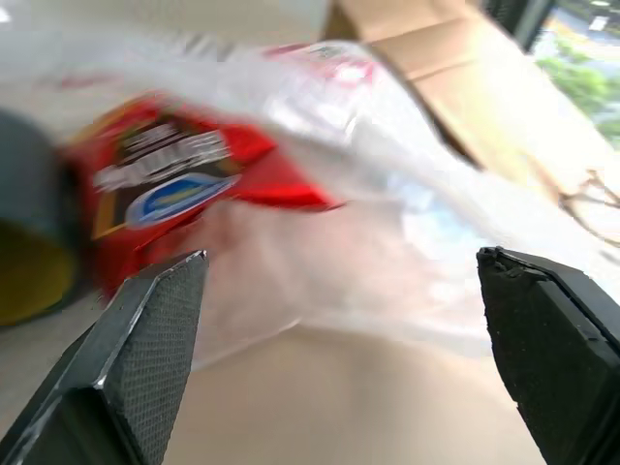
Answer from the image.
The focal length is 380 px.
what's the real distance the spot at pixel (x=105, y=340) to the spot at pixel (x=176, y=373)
Best guess: 2.2cm.
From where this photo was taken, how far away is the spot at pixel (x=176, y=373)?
Estimated at 7.9cm.
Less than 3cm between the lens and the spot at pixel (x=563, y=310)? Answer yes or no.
No
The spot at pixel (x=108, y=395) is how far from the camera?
The camera is 5.6cm from the spot at pixel (x=108, y=395).
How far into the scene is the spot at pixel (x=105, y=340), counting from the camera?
Estimated at 6.1cm.
